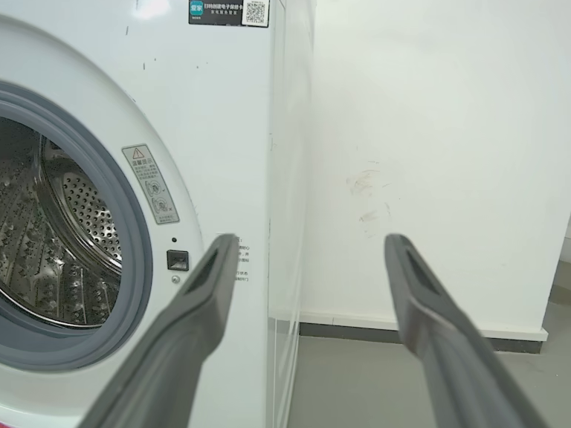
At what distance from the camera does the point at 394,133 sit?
915 millimetres

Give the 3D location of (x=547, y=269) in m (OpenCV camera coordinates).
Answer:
(0.704, 0.148, 0.930)

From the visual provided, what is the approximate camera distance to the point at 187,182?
0.346 m

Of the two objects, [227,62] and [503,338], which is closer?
[227,62]

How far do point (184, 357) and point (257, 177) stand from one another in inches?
10.60

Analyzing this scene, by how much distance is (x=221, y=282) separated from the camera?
94mm

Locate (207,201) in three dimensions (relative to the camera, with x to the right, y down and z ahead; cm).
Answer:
(-7.3, -1.1, 34.8)

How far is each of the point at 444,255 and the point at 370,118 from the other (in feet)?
1.366

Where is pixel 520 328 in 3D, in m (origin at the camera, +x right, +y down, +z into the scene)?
(0.665, 0.323, 0.982)

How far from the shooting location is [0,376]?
475 millimetres

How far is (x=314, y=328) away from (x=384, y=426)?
1.212ft

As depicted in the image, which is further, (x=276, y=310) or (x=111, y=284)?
(x=111, y=284)

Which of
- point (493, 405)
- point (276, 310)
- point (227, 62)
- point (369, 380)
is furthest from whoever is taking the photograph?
point (369, 380)

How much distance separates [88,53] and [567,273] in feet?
5.413

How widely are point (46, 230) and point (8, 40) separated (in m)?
0.537

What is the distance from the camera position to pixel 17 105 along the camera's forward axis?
36.7 cm

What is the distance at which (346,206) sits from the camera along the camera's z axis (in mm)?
982

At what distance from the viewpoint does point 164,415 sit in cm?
6.4

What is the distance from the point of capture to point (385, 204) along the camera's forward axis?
37.86 inches

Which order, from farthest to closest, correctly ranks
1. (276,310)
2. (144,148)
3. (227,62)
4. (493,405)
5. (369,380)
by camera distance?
(369,380) > (276,310) > (144,148) > (227,62) > (493,405)

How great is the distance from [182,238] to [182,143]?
0.101 m

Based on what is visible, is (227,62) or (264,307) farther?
(264,307)

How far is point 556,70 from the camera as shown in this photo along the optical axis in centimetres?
81.5
